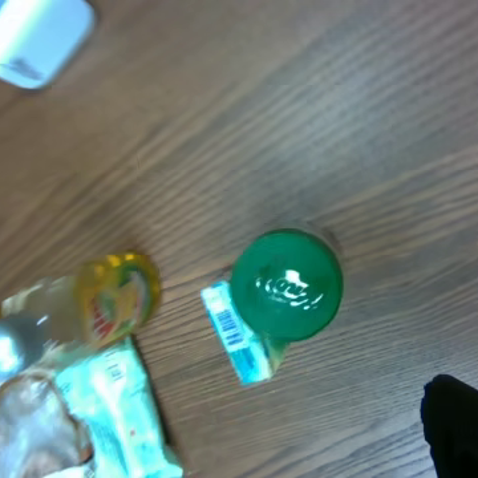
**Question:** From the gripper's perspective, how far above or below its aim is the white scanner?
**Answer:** Up: 75 millimetres.

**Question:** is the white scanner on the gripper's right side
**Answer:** No.

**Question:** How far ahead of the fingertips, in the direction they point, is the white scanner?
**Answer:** 284 millimetres.

